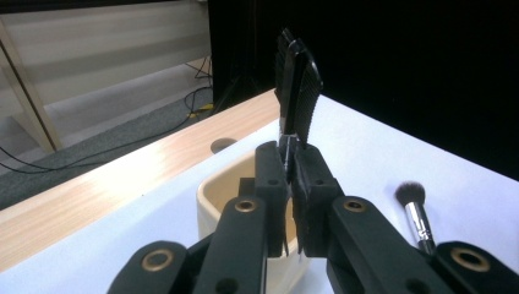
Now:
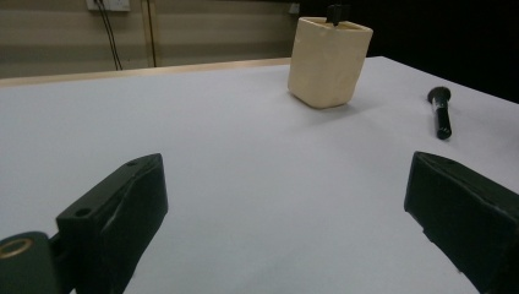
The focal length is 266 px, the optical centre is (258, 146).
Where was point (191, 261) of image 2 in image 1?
out of view
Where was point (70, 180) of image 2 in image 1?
out of view
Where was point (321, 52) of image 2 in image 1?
hidden
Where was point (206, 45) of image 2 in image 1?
[98, 56]
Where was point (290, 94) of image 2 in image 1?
hidden
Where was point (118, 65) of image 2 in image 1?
out of view
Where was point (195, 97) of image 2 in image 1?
out of view
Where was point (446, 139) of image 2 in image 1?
out of view
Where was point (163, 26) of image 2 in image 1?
[24, 40]
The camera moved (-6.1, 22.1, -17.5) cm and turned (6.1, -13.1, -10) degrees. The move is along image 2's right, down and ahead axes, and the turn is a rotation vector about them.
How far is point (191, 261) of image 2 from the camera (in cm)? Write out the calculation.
Match in image 1: out of view, so can't triangulate
Estimated depth ≈ 17.0 cm
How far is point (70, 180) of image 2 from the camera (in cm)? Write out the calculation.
Match in image 1: out of view, so can't triangulate
Estimated depth ≈ 21.6 cm
